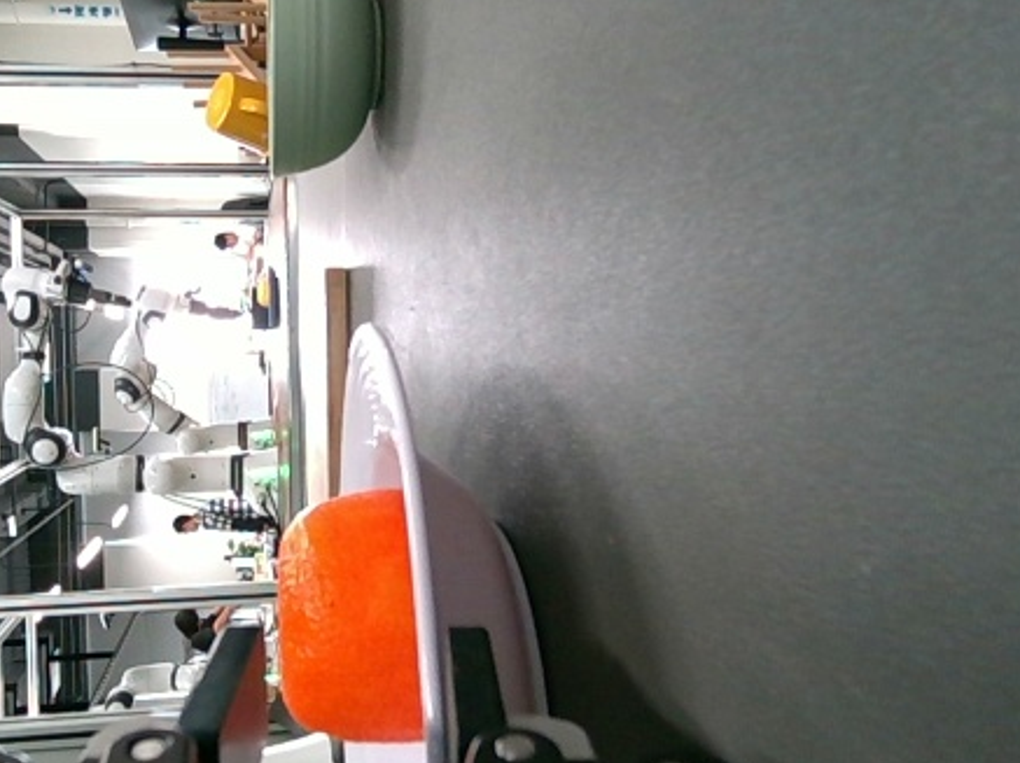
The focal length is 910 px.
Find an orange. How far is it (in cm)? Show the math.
Location: (346, 610)
Edges: (336, 500), (355, 738)
Span in the image = √((355 − 336)² + (738 − 500)²) = 239 px
True span ≈ 5.5 cm
Depth = focal length × true span ÷ span in the image = 910 × 5.5 ÷ 239 = 20.9 cm
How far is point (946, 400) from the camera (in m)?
0.088
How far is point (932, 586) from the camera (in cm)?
9.0
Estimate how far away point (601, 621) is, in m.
0.176
